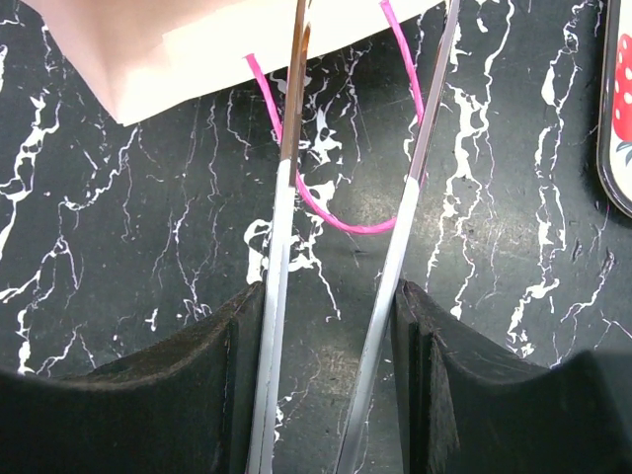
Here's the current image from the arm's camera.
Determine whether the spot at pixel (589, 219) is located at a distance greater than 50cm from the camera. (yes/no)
no
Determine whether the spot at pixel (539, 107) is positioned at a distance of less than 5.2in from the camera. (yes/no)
no
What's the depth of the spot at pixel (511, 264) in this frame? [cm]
27.9cm
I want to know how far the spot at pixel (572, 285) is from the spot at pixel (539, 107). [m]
0.124m
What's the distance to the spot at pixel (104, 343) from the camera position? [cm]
32.2cm
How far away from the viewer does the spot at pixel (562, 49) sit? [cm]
28.1cm
